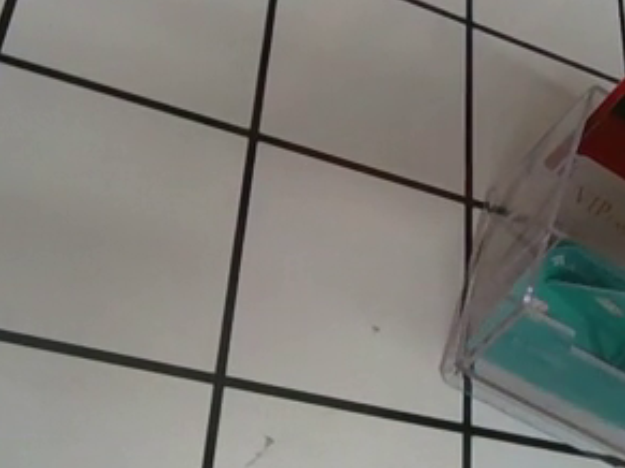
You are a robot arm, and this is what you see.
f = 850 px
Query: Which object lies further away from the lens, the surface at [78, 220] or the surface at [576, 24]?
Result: the surface at [576, 24]
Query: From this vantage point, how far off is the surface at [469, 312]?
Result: 13.1 inches
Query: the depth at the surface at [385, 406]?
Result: 12.3 inches
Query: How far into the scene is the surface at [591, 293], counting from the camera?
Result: 12.3 inches
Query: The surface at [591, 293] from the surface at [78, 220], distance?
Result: 7.3 inches
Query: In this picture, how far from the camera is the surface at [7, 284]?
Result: 10.8 inches
